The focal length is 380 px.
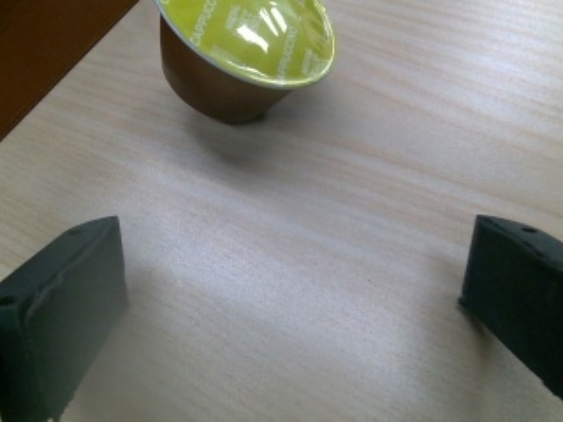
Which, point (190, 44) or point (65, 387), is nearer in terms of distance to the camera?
point (65, 387)

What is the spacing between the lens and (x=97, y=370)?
3.48 inches

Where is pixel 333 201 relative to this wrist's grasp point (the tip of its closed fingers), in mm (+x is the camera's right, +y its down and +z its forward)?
(13, -11, 1)

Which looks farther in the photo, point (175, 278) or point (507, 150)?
point (507, 150)

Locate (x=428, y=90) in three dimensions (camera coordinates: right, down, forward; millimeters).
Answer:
(51, -42, 135)

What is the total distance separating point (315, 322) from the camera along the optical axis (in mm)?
97

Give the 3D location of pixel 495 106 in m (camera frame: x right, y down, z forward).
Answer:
(0.072, -0.035, 0.133)

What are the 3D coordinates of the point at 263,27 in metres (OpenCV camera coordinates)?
(-0.005, -0.046, 0.095)

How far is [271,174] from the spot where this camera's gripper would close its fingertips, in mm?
21

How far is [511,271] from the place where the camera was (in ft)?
0.26

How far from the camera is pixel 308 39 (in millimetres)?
102

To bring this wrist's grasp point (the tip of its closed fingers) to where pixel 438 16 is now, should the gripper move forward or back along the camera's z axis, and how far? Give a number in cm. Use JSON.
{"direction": "forward", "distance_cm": 4.0}

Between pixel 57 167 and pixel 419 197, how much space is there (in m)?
0.11

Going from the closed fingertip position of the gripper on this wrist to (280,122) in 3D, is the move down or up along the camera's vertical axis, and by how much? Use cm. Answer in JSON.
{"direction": "up", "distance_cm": 3.8}

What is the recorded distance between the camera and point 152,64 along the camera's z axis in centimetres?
13.5

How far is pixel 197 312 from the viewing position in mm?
96

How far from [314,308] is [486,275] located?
0.132 feet

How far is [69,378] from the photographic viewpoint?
6.1cm

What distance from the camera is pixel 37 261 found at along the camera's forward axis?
0.06 metres

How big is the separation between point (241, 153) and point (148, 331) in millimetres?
58

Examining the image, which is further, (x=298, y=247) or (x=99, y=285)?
(x=298, y=247)

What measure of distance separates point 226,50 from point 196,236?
0.05 metres

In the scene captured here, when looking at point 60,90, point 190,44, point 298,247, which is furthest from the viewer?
point 60,90

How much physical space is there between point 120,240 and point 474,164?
105 mm

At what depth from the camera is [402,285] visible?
10.3cm

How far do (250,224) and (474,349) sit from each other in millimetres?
65

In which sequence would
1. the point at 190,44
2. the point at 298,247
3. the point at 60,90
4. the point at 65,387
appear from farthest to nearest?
the point at 60,90
the point at 298,247
the point at 190,44
the point at 65,387
